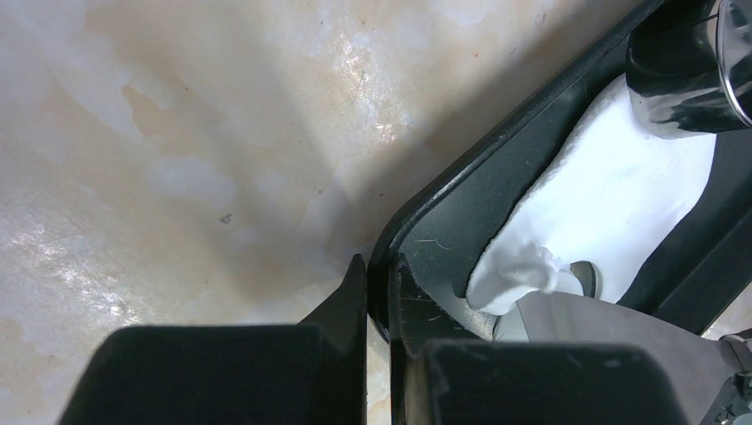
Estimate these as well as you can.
Is the black tray at (695, 272) still farther away than 5 centimeters along the line the tool tip is pointing? Write 1 for yes and 0 for no. -> 1
Measure the sideways offset of the black tray at (695, 272) from the jaws. Give it in cm. Count right as positive. -> 23.5
